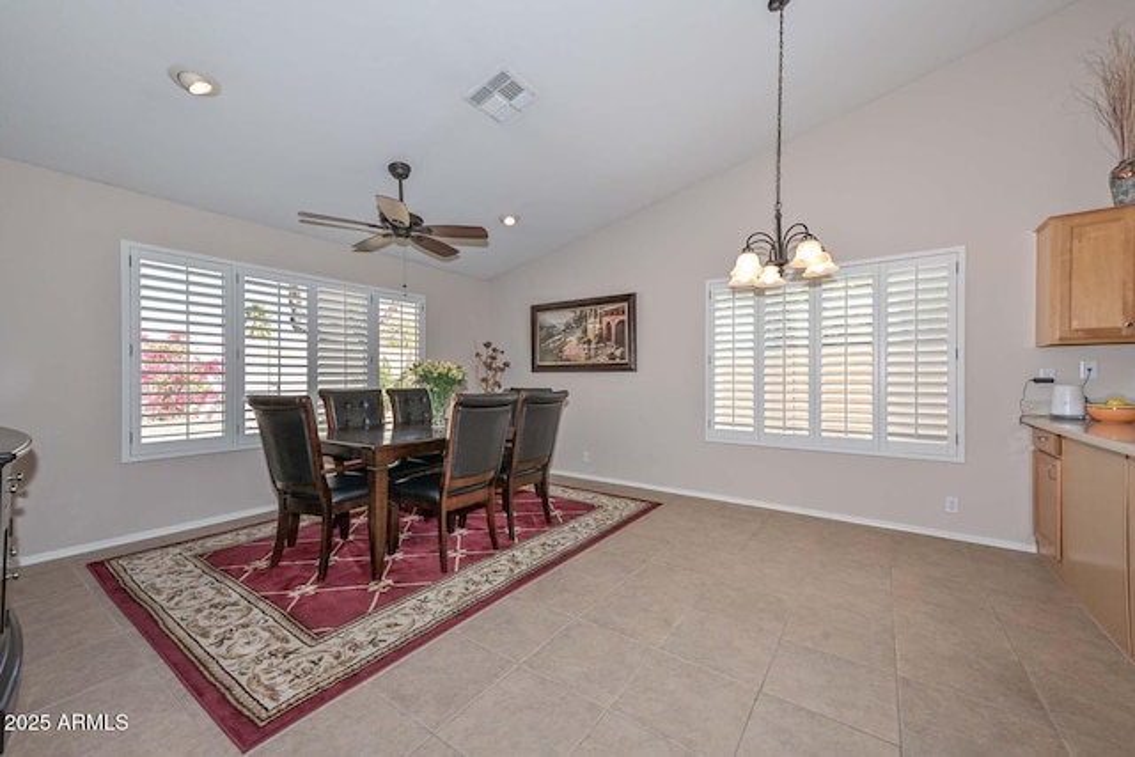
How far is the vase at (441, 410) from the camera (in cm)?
356.2
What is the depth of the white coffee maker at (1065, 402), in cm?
290.0
